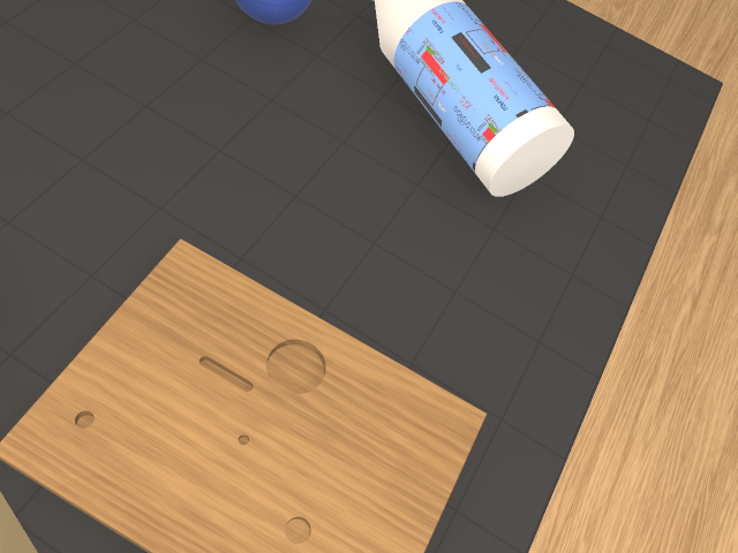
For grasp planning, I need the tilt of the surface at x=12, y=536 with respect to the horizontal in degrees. 0°
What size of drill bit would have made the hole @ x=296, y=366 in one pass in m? 0.029 m
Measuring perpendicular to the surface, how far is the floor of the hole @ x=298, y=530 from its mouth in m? 0.004 m
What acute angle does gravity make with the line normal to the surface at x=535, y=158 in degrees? 90°
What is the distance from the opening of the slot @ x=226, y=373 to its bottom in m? 0.005 m
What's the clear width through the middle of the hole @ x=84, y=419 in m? 0.008 m
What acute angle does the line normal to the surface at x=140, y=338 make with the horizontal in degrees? 90°
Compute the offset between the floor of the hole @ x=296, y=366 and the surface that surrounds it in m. 0.006 m
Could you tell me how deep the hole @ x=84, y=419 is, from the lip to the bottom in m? 0.006 m
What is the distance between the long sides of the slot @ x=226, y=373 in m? 0.005 m
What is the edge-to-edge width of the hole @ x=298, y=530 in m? 0.011 m
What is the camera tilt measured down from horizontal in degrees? 57°
